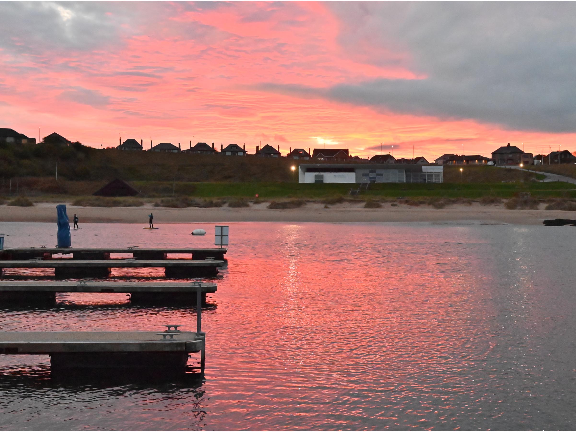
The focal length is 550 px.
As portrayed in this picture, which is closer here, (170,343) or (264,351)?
(170,343)

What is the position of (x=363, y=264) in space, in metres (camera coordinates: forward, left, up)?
(26.09, -3.64, -2.31)

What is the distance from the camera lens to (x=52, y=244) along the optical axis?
34.1 m

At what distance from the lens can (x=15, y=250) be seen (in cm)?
2622

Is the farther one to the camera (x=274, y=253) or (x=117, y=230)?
(x=117, y=230)

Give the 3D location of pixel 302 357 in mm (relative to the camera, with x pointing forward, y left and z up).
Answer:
(11926, -326, -3077)

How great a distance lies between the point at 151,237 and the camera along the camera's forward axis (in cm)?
3963

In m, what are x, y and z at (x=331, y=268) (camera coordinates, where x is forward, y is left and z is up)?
(24.77, -1.96, -2.38)

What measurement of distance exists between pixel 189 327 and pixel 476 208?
61.1m

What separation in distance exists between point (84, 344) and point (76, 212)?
185 ft

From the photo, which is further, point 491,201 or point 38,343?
point 491,201

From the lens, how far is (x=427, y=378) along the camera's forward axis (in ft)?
34.5

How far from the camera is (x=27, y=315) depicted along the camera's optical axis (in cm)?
1607

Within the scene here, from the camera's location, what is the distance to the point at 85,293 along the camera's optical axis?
19.7 metres

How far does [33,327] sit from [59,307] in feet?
9.68

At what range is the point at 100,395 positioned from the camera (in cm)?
989

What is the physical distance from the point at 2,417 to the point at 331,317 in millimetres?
8795

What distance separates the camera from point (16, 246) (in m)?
30.7

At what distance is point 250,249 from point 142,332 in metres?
21.6

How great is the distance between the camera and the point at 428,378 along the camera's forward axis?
10.5 m

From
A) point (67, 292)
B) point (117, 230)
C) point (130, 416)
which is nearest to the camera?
point (130, 416)

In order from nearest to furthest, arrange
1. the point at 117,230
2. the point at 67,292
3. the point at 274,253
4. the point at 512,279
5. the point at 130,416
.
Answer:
the point at 130,416
the point at 67,292
the point at 512,279
the point at 274,253
the point at 117,230

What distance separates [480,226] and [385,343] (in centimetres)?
4211
